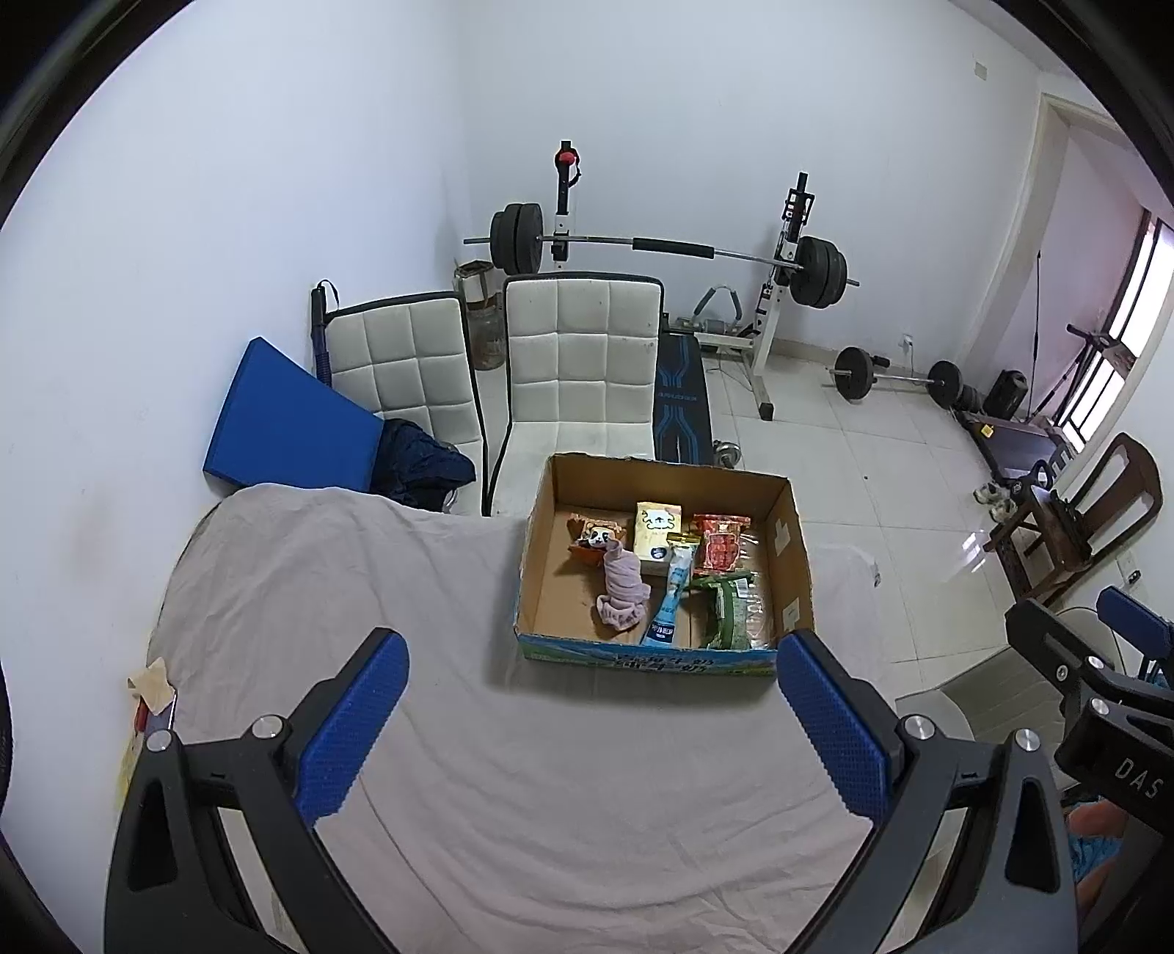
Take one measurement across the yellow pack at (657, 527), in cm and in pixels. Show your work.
True size ≈ 9.8 cm
Endpoints: (652, 574), (661, 502)
Size in pixels = √((661 − 652)² + (574 − 502)²) = 73 px
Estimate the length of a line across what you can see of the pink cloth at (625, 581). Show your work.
True size ≈ 9.8 cm
Endpoints: (617, 632), (630, 551)
Size in pixels = √((630 − 617)² + (632 − 551)²) = 82 px
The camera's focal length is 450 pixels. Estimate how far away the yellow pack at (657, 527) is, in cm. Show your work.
Distance = focal length × true size ÷ size in pixels = 450 × 9.8 ÷ 73 = 60.4 cm
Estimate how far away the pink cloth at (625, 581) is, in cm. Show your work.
Distance = focal length × true size ÷ size in pixels = 450 × 9.8 ÷ 82 = 53.8 cm
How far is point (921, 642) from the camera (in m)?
1.166
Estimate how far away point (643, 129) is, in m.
1.313
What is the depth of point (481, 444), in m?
1.143
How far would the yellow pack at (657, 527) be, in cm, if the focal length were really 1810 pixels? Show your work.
Distance = focal length × true size ÷ size in pixels = 1810 × 9.8 ÷ 73 = 243.0 cm
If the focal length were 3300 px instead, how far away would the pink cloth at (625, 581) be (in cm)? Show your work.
Distance = focal length × true size ÷ size in pixels = 3300 × 9.8 ÷ 82 = 394.4 cm
